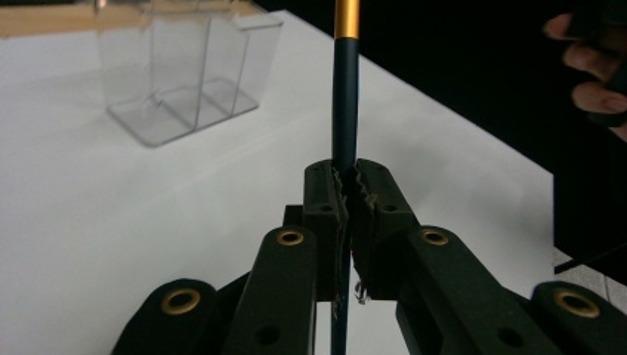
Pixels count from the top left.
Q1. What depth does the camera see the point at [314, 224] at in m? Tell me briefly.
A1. The range from the camera to the point at [314, 224] is 0.076m.

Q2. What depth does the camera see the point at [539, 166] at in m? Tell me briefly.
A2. The range from the camera to the point at [539, 166] is 0.465m.

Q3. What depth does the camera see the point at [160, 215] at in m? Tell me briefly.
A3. The range from the camera to the point at [160, 215] is 0.206m.

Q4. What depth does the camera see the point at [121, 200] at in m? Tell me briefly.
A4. The range from the camera to the point at [121, 200] is 0.204m.

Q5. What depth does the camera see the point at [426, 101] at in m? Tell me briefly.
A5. The range from the camera to the point at [426, 101] is 0.488m.

